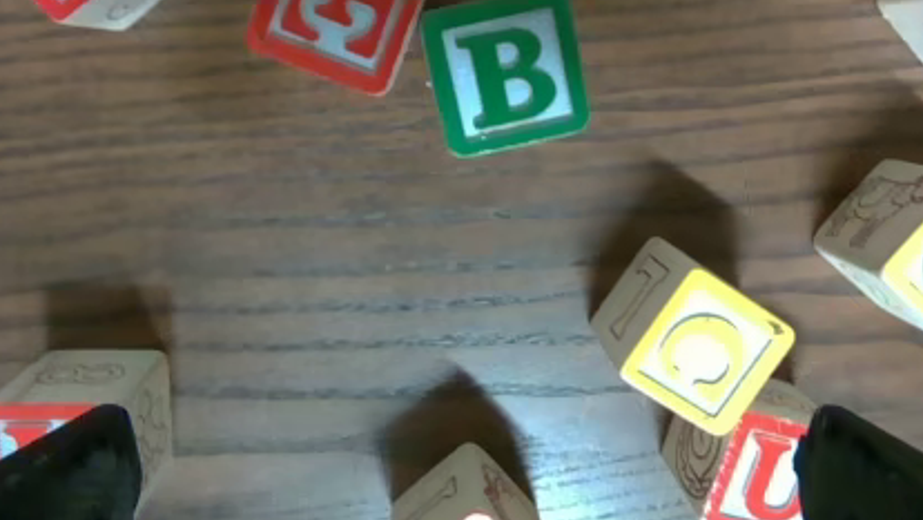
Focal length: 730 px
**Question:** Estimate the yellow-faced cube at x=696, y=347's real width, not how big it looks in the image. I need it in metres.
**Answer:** 0.039

